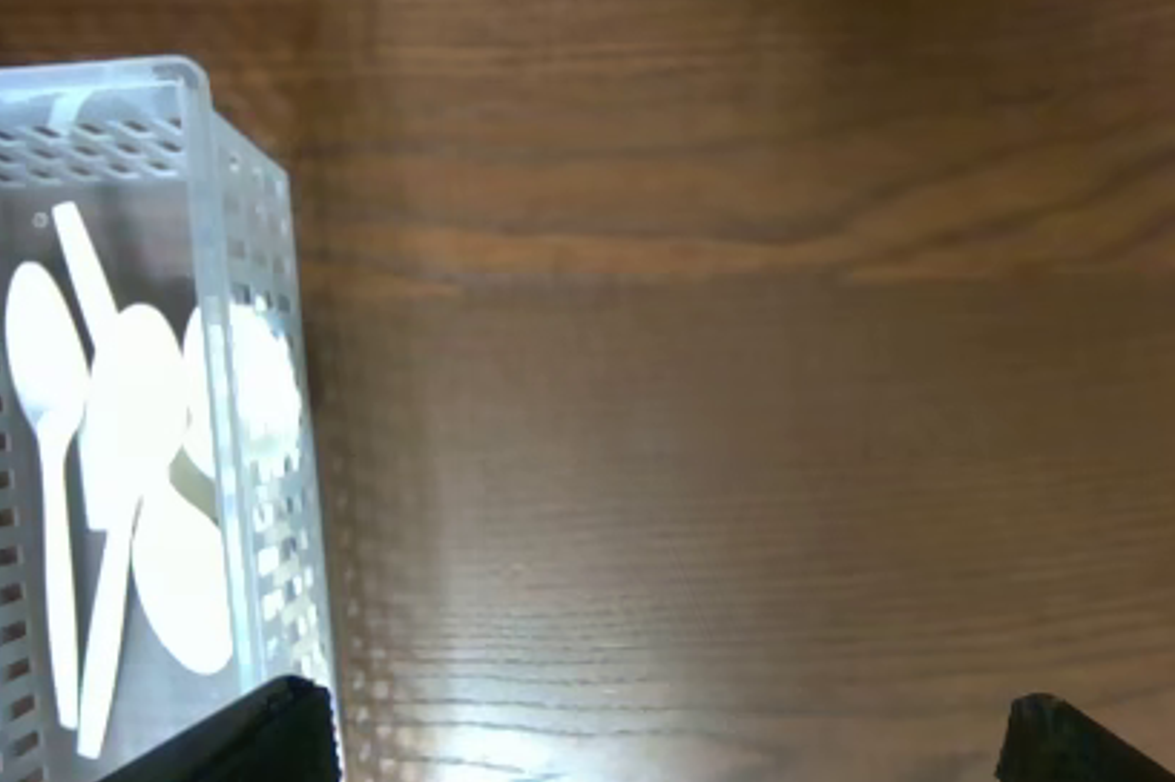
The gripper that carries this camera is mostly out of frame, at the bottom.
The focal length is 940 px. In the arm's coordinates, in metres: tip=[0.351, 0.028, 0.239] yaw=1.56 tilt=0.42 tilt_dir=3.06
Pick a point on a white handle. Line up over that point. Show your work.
White handle: pixel (53, 449)
Spot straight below the gripper: (640, 504)
Gap right in the image ~ -0.210 m
Gap up in the image ~ 0.019 m
Image right, in the arm's axes = (cos(yaw), sin(yaw)) = (cos(1.56), sin(1.56)) = (0.011, 1.000)
Image up, in the arm's axes = (-sin(yaw), cos(yaw)) = (-1.000, 0.011)
Move = gap right * image right + gap up * image up = -0.210 * (0.011, 1.000) + 0.019 * (-1.000, 0.011) = (-0.021, -0.210) m
Target = tip + move = (0.351, 0.028) + (-0.021, -0.210) = (0.330, -0.182) m
Distance to move = sqrt((-0.021)**2 + (-0.210)**2) = 0.211 m
Lined up already (within 0.02 m)? 0.211 >= 0.02, so no
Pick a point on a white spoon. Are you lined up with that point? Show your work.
White spoon: pixel (47, 363)
Spot straight below the gripper: (640, 504)
Gap right in the image ~ -0.209 m
Gap up in the image ~ 0.049 m
Image right, in the arm's axes = (cos(yaw), sin(yaw)) = (cos(1.56), sin(1.56)) = (0.011, 1.000)
Image up, in the arm's axes = (-sin(yaw), cos(yaw)) = (-1.000, 0.011)
Move = gap right * image right + gap up * image up = -0.209 * (0.011, 1.000) + 0.049 * (-1.000, 0.011) = (-0.051, -0.208) m
Target = tip + move = (0.351, 0.028) + (-0.051, -0.208) = (0.300, -0.180) m
Distance to move = sqrt((-0.051)**2 + (-0.208)**2) = 0.214 m
Lined up (within 0.02 m)? 0.214 >= 0.02, so no
